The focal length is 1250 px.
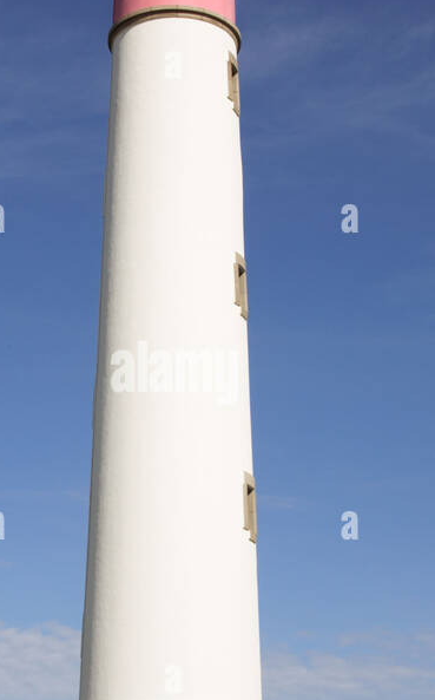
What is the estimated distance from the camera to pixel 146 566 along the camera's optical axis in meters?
27.0

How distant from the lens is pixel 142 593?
26.8 m

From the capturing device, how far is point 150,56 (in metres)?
31.4

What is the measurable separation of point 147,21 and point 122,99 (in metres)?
2.03

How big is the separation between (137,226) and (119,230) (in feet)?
1.90

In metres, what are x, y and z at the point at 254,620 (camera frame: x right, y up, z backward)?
(0.82, -6.11, -27.93)

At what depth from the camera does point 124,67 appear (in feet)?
104

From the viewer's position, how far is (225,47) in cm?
3205

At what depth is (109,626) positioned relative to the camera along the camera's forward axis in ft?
88.6

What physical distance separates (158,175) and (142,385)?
17.1 ft

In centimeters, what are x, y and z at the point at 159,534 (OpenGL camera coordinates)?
(-127, -404, -2718)

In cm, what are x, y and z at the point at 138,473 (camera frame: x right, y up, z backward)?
(-178, -278, -2780)

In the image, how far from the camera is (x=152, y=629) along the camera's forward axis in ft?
86.9

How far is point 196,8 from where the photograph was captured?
104ft

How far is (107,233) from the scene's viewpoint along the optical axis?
3076 cm
